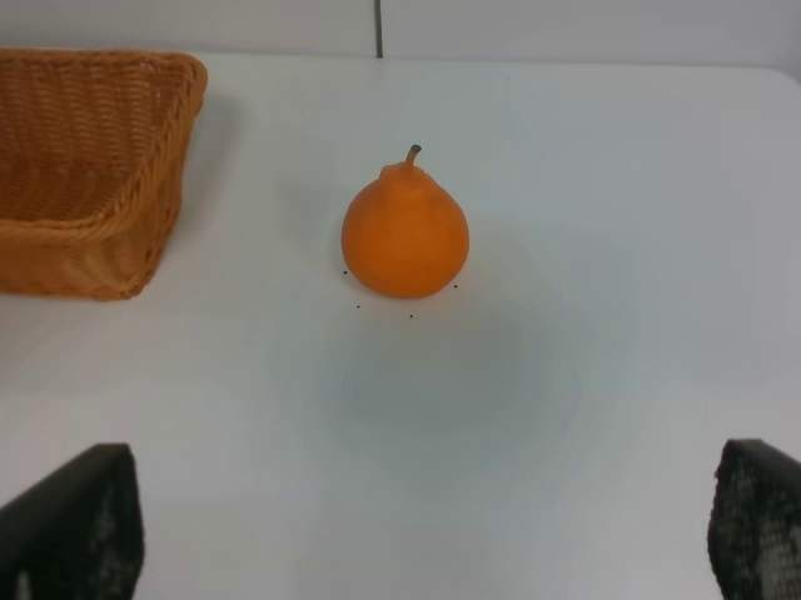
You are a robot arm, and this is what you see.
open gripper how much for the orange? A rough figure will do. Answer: Something like 0.09 m.
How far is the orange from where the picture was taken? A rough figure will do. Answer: Maybe 0.46 m.
